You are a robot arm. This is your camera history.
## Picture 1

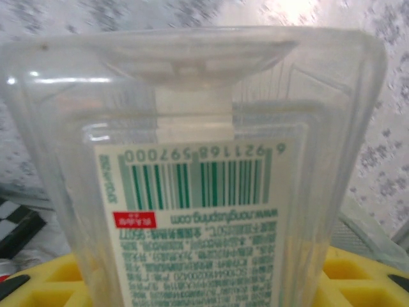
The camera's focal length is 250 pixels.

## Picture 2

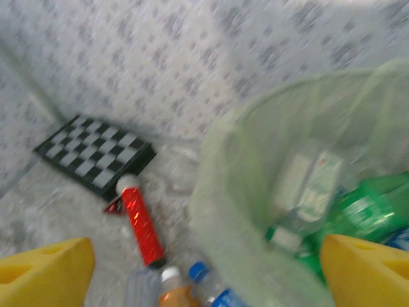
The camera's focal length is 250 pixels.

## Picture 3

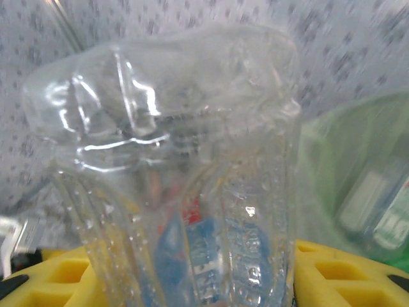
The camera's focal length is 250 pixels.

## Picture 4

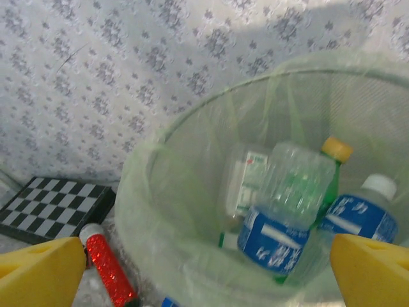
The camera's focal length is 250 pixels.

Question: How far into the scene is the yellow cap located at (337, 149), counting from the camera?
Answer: Roughly 275 mm.

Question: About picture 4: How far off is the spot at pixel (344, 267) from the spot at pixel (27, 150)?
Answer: Roughly 837 mm.

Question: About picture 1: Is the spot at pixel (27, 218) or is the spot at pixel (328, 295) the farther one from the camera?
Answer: The spot at pixel (27, 218).

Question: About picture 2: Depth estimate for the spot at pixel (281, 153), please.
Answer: Roughly 322 mm.

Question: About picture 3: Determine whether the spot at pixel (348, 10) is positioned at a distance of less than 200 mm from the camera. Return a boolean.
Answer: False

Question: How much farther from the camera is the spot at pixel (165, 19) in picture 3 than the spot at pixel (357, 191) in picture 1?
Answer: 77 mm.

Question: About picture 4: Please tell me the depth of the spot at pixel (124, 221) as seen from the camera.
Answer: Roughly 192 mm.

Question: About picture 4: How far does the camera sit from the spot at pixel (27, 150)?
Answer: Roughly 708 mm.

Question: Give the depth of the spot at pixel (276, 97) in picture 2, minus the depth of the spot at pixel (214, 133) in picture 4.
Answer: -48 mm.

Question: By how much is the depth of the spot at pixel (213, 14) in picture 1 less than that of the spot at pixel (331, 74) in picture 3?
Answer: 123 mm.

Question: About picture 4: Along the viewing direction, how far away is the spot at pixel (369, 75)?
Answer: Roughly 249 mm.

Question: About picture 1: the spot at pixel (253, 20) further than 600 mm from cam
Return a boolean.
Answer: False

